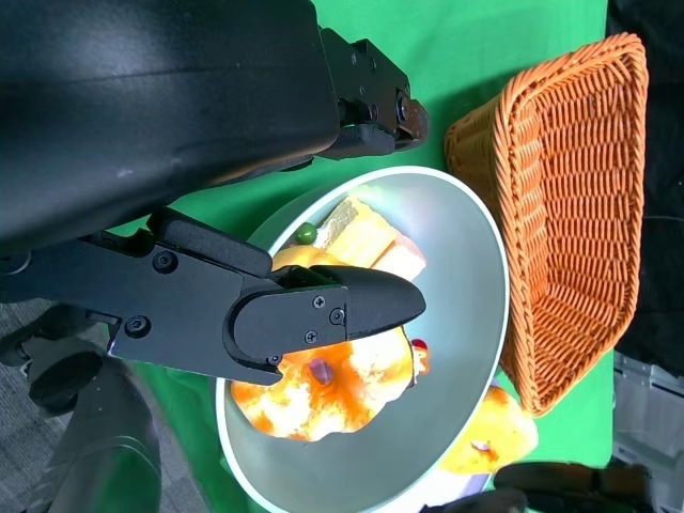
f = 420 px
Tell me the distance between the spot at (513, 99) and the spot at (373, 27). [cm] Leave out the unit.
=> 11.0
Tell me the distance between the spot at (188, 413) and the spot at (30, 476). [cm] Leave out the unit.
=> 87.0
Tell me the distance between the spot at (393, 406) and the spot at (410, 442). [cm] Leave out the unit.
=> 2.7
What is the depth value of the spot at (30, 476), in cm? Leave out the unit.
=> 85.5
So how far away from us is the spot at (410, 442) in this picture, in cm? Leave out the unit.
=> 29.1
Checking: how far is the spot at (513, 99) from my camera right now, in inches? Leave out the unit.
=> 9.9
